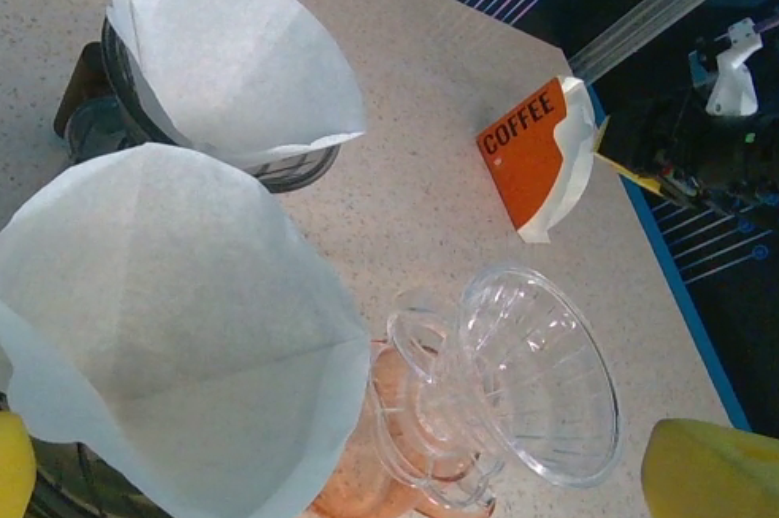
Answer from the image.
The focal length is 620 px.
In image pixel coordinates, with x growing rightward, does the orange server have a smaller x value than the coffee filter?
no

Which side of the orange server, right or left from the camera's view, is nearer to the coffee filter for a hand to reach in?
left

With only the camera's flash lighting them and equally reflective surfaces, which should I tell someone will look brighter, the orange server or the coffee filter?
the coffee filter

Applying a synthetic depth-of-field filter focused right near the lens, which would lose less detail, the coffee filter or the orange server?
the coffee filter

